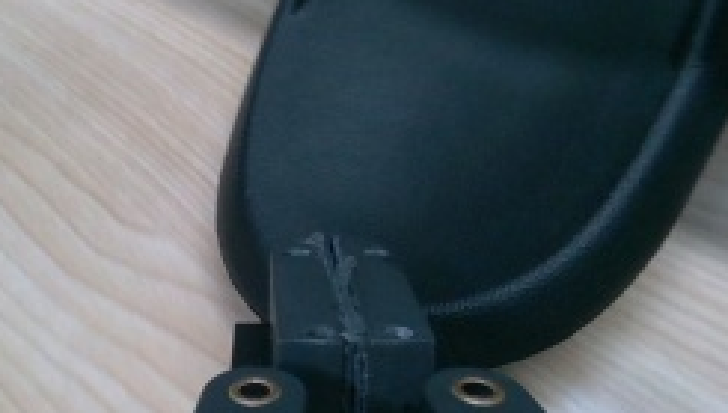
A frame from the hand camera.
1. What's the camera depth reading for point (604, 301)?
Point (604, 301) sits about 10.8 centimeters away.
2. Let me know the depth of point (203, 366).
I'd estimate 13.3 centimeters.
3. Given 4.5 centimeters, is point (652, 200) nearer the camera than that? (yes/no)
No
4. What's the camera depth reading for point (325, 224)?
It's about 11.4 centimeters away.
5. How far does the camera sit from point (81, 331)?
Point (81, 331) sits about 14.2 centimeters away.
